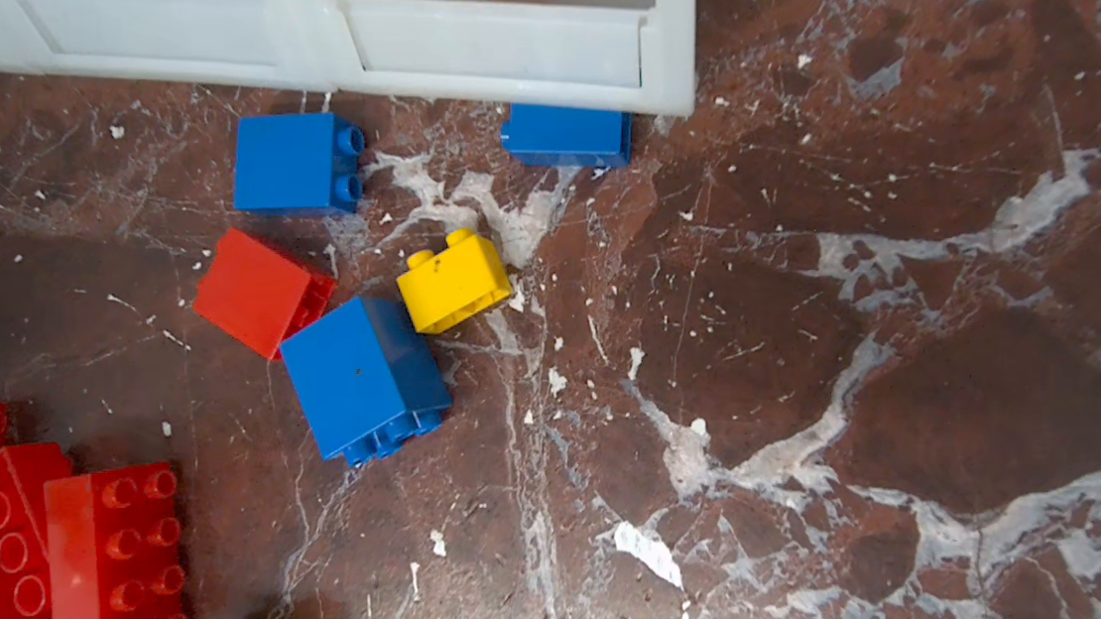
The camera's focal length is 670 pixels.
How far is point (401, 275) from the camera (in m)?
0.245
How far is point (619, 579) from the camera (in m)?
0.223
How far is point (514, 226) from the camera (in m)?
0.238
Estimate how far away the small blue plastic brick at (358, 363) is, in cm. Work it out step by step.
True size ~ 4.6 cm
Opposite edges: (335, 310), (397, 450)
Size in pixels = sqrt((397 - 335)**2 + (450 - 310)**2) = 153 px
Depth = focal length * true size / size in pixels = 670 * 4.6 / 153 = 20.1 cm
